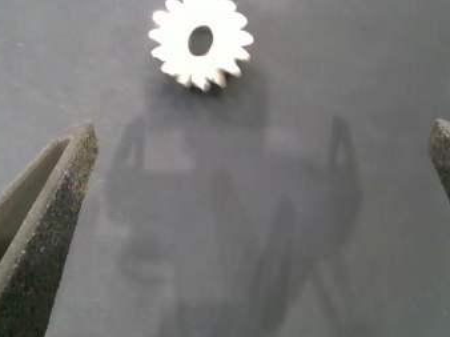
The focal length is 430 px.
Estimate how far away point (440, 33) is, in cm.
21.8
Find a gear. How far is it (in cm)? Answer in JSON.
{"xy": [204, 11], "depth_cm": 19.2}
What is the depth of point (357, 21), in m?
0.22
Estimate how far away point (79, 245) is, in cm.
23.3
